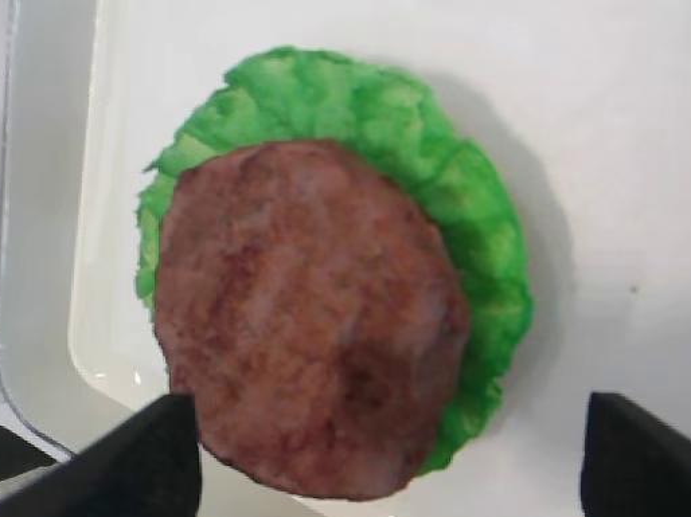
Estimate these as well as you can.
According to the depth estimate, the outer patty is 0.146 m from the camera.
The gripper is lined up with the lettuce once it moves 0.027 m to the left and 0.055 m up.
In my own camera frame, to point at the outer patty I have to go up.
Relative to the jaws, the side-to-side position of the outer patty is 0.017 m to the left.
